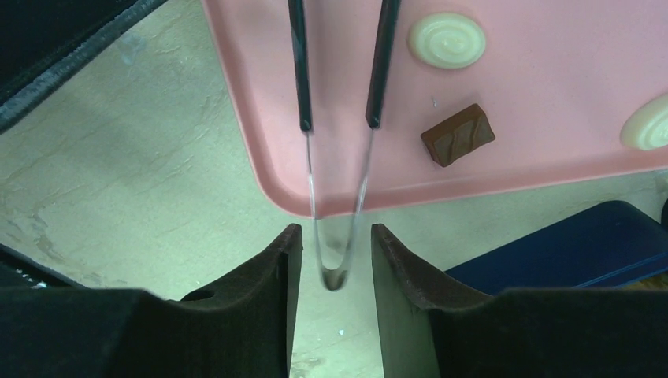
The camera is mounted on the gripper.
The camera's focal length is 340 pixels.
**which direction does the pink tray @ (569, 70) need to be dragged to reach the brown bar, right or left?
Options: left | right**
left

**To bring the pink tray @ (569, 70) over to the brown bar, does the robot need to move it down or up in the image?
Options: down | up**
down

